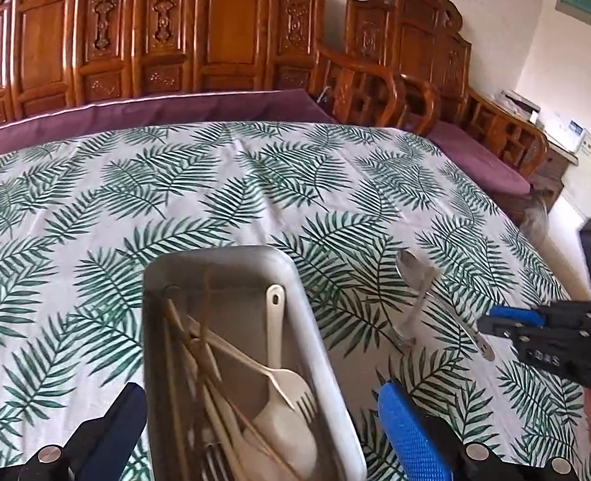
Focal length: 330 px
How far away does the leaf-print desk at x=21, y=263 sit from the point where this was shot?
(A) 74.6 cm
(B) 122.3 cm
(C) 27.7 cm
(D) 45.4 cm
(C)

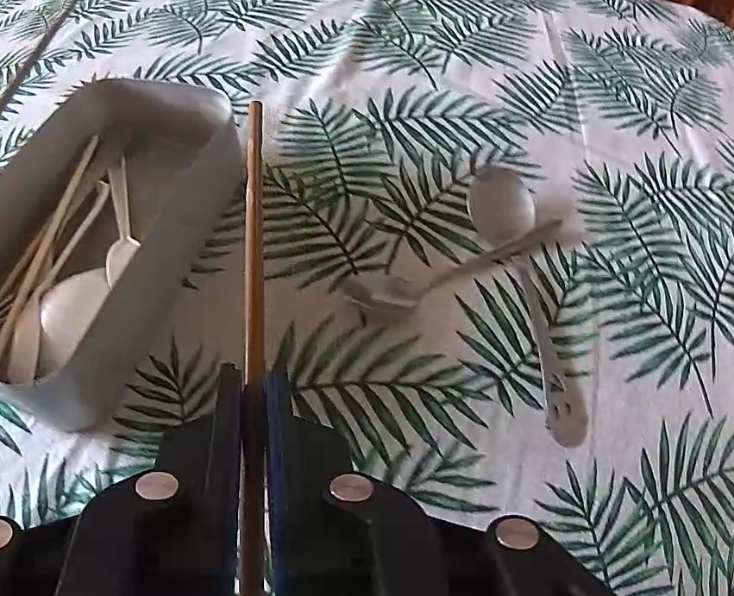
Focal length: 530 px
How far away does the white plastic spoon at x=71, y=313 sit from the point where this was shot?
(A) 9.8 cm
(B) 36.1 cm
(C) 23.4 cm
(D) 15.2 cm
(C)

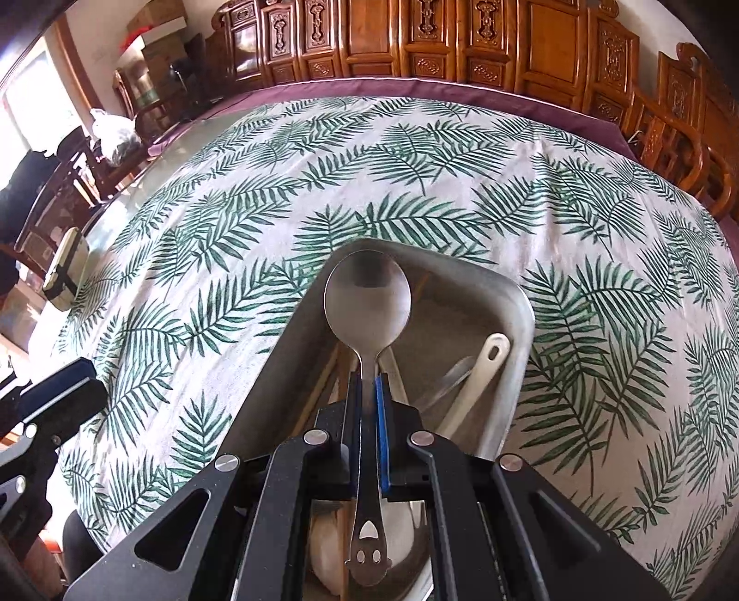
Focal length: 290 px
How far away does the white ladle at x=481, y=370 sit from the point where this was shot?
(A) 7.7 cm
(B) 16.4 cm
(B)

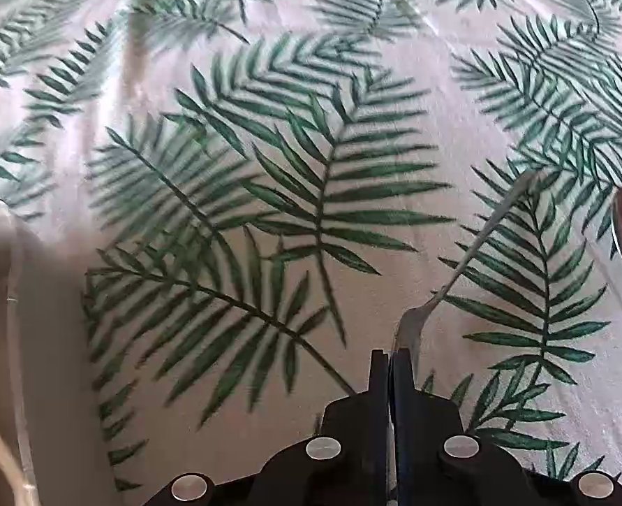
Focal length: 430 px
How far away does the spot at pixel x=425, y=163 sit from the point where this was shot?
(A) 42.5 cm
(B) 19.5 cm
(B)

